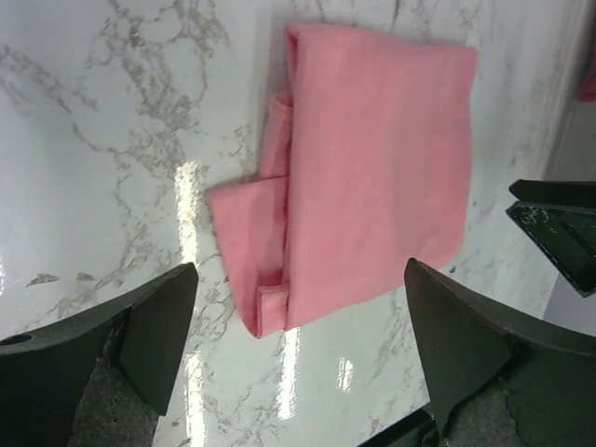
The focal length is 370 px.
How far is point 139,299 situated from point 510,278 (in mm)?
581

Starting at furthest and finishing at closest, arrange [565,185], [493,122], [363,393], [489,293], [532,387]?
[489,293] → [363,393] → [493,122] → [565,185] → [532,387]

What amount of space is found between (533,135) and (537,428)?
47.1 centimetres

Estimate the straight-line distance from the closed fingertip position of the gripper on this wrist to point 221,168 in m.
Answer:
0.12

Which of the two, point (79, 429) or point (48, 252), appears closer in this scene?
point (79, 429)

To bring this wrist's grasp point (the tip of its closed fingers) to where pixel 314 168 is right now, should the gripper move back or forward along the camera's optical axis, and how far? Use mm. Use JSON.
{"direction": "forward", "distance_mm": 89}

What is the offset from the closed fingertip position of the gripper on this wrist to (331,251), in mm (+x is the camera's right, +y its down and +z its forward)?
(22, 1, 115)

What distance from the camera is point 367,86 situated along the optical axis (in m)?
0.24

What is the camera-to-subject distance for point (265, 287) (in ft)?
0.88

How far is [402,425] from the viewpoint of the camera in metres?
0.52

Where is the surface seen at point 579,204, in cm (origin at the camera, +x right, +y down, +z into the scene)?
(24.0, -1.8, 31.3)

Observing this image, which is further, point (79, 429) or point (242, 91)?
point (242, 91)

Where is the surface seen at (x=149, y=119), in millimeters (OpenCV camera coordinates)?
(-86, -59, 203)

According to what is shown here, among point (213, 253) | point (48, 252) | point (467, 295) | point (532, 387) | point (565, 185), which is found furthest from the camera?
point (565, 185)

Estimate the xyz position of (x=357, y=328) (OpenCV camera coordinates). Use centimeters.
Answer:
(5.5, 10.6, 37.6)

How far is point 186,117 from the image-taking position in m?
0.21

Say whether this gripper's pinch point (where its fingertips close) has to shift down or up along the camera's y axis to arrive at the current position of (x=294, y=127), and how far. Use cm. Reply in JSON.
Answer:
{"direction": "up", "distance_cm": 8.0}

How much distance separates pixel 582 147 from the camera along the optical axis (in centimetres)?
52.4

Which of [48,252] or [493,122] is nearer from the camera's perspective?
[48,252]

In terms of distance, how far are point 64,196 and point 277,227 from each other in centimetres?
12.9

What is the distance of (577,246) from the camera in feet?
0.87

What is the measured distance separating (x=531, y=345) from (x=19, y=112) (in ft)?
0.72

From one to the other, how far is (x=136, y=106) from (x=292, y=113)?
0.09 metres

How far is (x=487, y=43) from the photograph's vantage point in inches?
13.42

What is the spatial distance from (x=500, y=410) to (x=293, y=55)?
21.1cm

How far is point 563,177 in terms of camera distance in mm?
529

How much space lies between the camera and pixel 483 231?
1.490 ft
